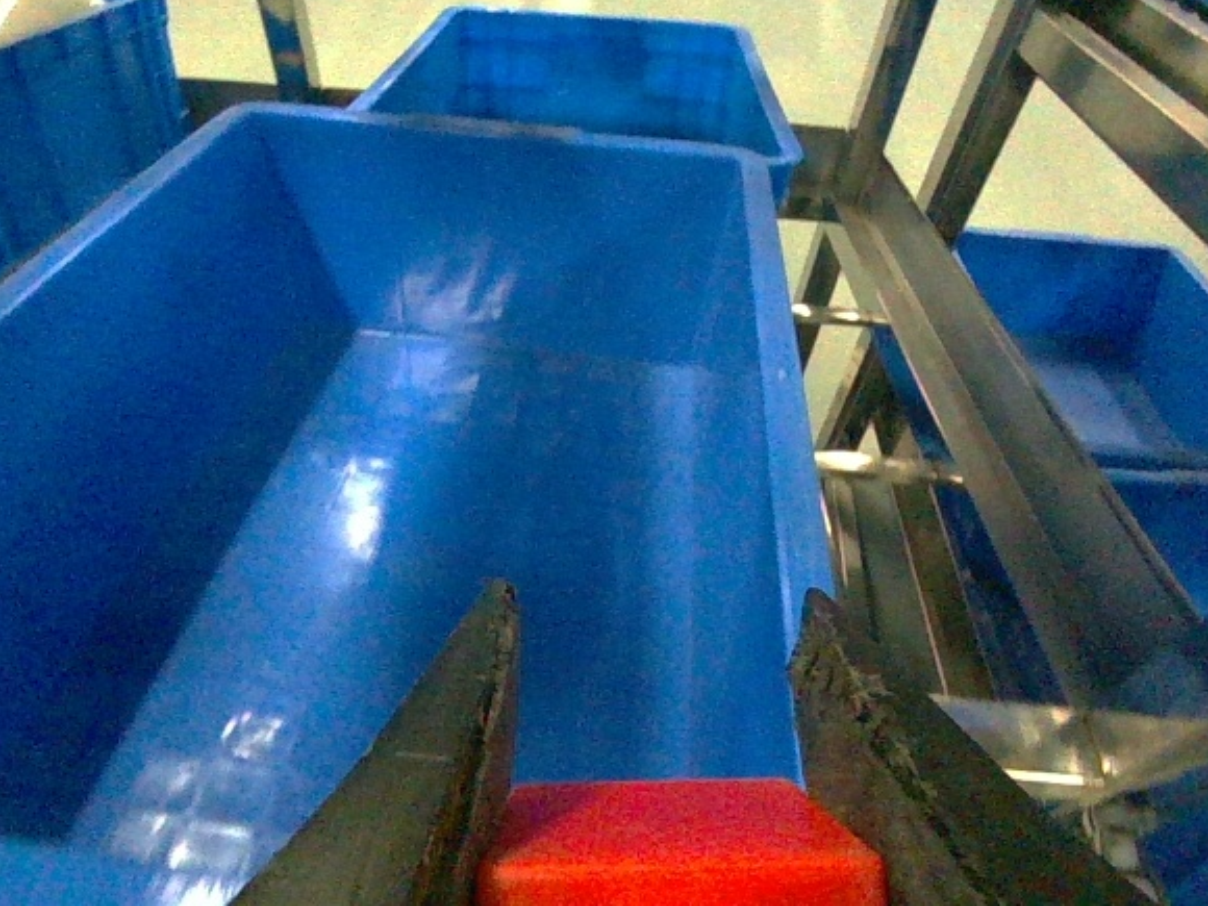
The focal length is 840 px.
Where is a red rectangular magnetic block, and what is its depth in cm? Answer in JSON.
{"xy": [675, 844], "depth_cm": 6.9}
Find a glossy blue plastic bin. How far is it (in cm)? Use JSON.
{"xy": [415, 448], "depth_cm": 55.9}
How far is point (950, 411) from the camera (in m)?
0.654
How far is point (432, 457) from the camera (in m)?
0.554
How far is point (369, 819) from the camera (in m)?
0.063
